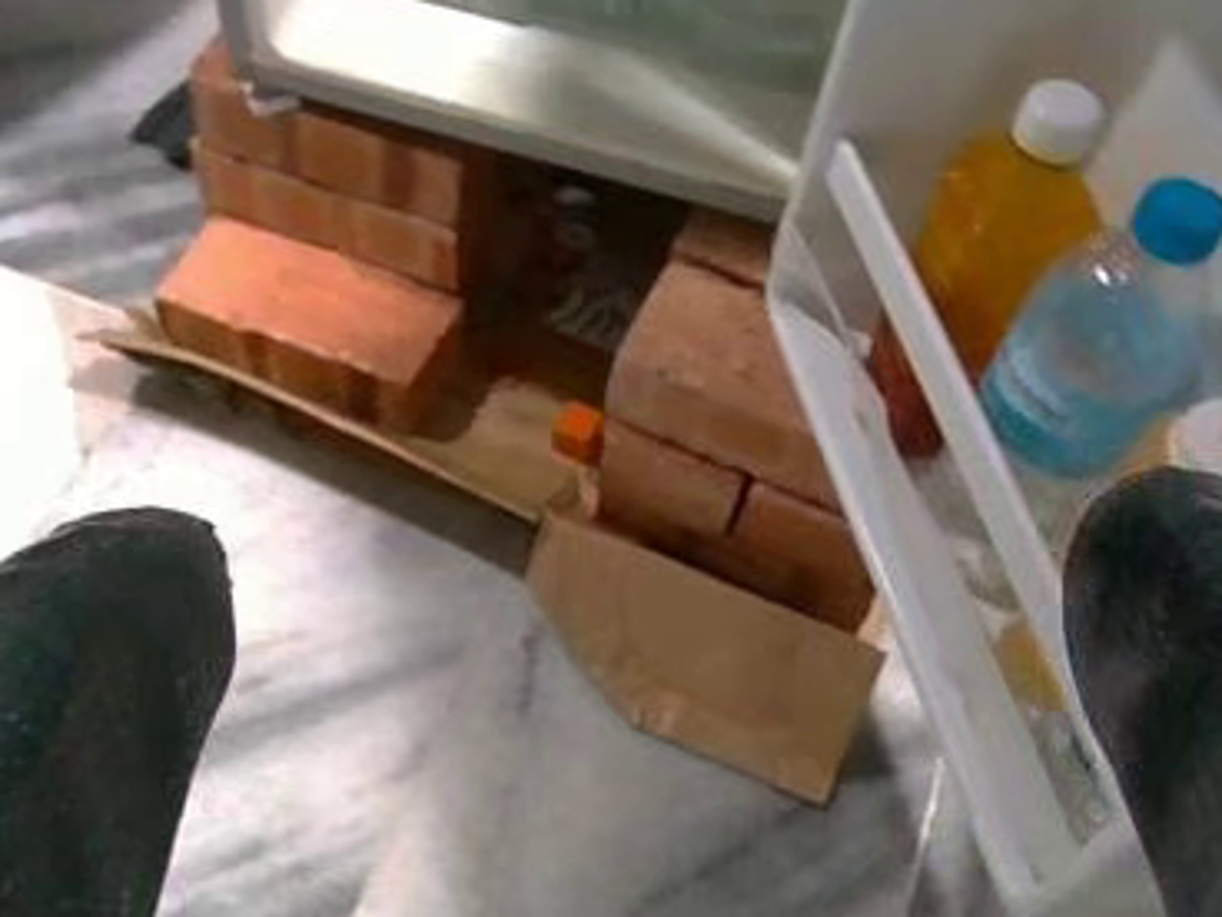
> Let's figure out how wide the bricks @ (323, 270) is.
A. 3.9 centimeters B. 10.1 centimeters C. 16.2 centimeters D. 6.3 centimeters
B
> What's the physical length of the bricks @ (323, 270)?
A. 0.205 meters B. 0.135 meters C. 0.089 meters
A
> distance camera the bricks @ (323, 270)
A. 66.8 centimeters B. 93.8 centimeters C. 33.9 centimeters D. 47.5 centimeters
B
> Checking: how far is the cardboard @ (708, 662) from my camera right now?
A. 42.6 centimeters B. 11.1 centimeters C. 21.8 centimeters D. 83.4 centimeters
D
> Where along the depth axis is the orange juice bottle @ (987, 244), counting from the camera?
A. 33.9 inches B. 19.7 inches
B
